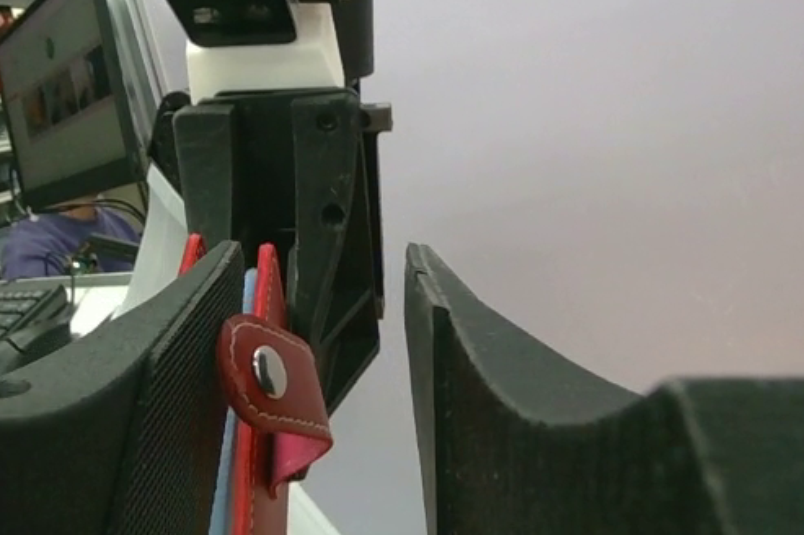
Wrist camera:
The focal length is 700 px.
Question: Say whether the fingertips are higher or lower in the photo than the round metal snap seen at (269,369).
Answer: Higher

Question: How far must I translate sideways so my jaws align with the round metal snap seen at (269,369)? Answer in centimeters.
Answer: Left: 1.2 centimeters

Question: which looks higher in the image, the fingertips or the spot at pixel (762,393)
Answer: The fingertips

